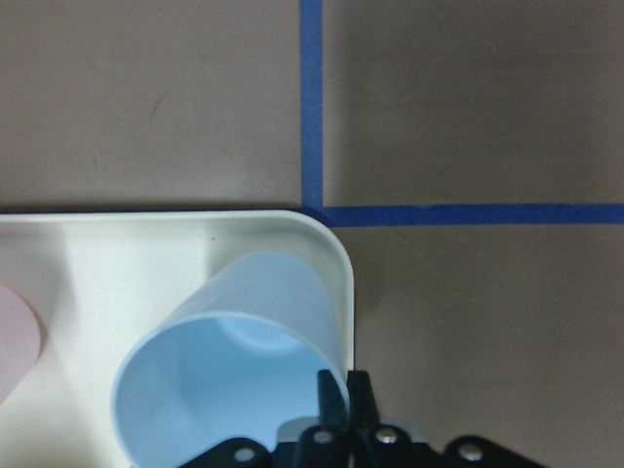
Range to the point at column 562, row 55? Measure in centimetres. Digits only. 20.1
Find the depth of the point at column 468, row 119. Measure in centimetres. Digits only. 20.6
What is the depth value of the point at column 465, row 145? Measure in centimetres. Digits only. 20.9
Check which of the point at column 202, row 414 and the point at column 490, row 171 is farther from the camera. point at column 490, row 171
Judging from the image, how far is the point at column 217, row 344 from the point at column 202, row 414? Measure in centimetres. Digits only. 3.6
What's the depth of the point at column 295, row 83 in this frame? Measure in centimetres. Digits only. 20.2
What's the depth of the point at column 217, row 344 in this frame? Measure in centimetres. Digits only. 20.0
